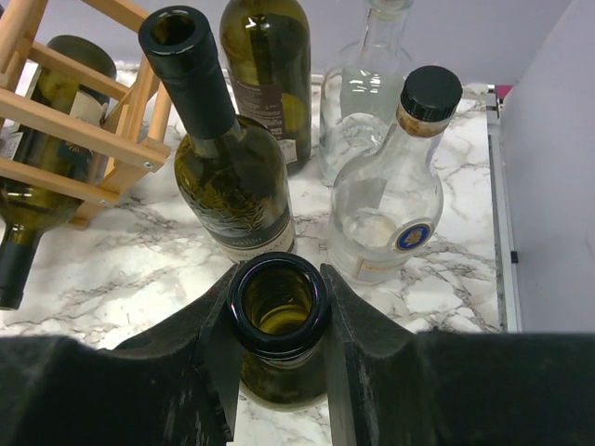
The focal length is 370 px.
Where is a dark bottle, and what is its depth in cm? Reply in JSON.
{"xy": [277, 299], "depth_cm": 14.5}
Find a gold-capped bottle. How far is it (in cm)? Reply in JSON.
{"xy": [265, 32], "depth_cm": 27.1}
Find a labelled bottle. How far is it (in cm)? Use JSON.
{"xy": [230, 171], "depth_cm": 21.7}
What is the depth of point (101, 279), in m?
0.411
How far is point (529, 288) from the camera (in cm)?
39.8
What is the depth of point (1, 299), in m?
0.315
